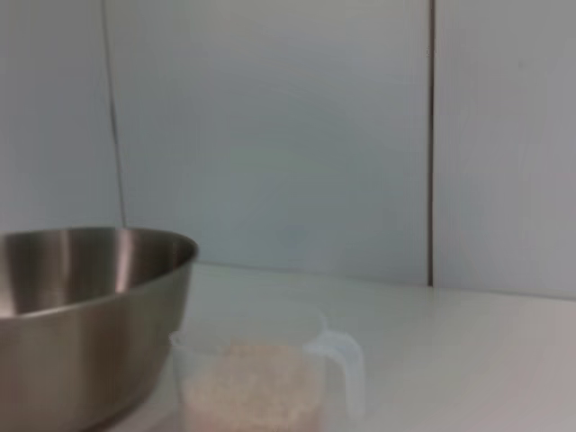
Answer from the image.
depth to the spot at (148,373) (centimetres)	32
proximity winner the spot at (174,296) vs the spot at (94,279)	spot at (174,296)
camera depth of the spot at (215,54) (centimetres)	60
distance between the spot at (237,142) and the spot at (148,373) (centimetres)	34
closer to camera (the spot at (283,238) vs the spot at (79,366))	spot at (79,366)
range to the spot at (237,142) (centimetres)	61
line length the spot at (174,296) to the spot at (79,366) (centimetres)	6
est. distance the spot at (94,279) to the spot at (215,54) (centimetres)	30
